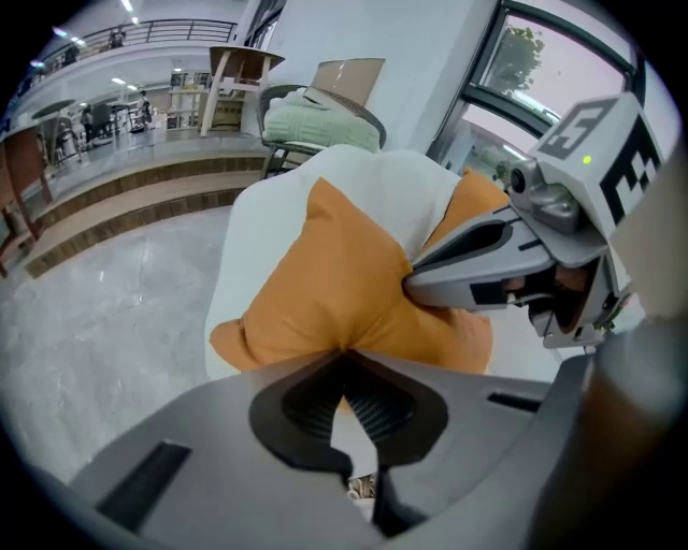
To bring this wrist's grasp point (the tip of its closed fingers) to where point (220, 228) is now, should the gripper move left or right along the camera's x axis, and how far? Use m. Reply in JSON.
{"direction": "left", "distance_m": 0.572}

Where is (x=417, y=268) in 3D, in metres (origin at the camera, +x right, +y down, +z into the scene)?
(0.066, -0.003, 0.132)

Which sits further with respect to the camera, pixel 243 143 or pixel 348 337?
pixel 243 143

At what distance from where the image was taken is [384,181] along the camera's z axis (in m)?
0.425

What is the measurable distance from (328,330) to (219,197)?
99.8cm

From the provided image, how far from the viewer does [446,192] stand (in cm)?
45.3

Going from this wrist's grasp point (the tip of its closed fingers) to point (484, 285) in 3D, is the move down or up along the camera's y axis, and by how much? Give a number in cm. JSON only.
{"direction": "up", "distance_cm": 4.5}

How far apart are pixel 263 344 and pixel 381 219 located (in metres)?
0.420

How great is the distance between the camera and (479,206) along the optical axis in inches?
12.31

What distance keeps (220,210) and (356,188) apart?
0.793 m

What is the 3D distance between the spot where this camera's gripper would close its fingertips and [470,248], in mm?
127

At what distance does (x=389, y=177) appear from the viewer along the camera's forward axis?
1.395 feet

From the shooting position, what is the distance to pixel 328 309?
0.327 ft

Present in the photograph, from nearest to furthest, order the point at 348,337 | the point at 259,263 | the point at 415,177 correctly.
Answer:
1. the point at 348,337
2. the point at 259,263
3. the point at 415,177

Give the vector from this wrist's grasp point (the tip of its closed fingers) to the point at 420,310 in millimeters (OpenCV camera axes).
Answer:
(59, -20, 17)

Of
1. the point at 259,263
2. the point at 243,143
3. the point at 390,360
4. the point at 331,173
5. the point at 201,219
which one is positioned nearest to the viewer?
the point at 390,360

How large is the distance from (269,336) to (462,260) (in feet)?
0.488

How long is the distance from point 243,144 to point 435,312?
1.716m

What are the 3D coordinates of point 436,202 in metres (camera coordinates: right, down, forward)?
(0.314, -0.228, 0.463)

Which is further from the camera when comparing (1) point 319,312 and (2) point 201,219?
(2) point 201,219

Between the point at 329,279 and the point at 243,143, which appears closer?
the point at 329,279

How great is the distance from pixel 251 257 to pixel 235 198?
0.833 m

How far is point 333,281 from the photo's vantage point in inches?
4.11

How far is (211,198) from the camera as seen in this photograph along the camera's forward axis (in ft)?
2.240

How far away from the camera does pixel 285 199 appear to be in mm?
270

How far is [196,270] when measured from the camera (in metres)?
0.467

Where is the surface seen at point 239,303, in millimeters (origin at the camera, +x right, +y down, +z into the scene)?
(-143, 45, 204)
